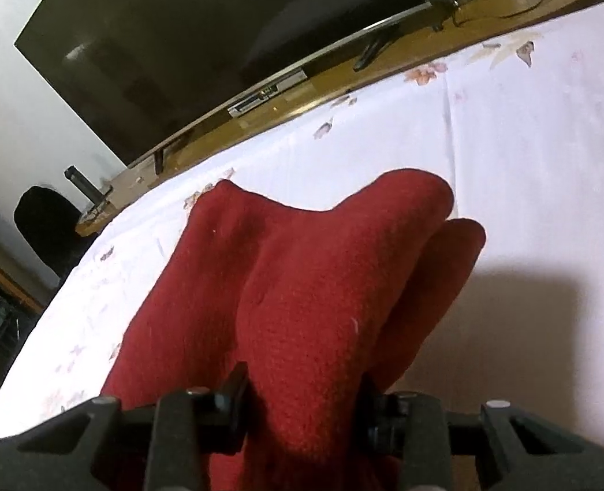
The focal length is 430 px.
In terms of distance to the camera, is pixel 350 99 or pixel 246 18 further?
pixel 246 18

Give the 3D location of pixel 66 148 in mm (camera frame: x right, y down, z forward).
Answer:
(-1163, -494, 1869)

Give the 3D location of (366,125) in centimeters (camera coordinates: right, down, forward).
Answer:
(8.3, -15.7, 54.2)

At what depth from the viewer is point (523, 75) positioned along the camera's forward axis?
41.6 centimetres

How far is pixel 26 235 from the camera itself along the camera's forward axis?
221.1 cm

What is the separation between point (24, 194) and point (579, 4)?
8.728 ft

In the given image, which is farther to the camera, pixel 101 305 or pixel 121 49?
pixel 121 49

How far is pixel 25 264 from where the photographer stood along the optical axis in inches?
104.70

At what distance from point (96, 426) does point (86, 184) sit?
1967mm

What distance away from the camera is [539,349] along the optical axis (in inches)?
8.60

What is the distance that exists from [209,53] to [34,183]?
1601 millimetres

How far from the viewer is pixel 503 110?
39.6 centimetres

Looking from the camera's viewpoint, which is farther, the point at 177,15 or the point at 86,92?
the point at 86,92

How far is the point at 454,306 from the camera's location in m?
0.276

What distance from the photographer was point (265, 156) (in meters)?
0.658

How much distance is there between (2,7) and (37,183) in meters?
1.052

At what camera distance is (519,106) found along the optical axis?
385 mm
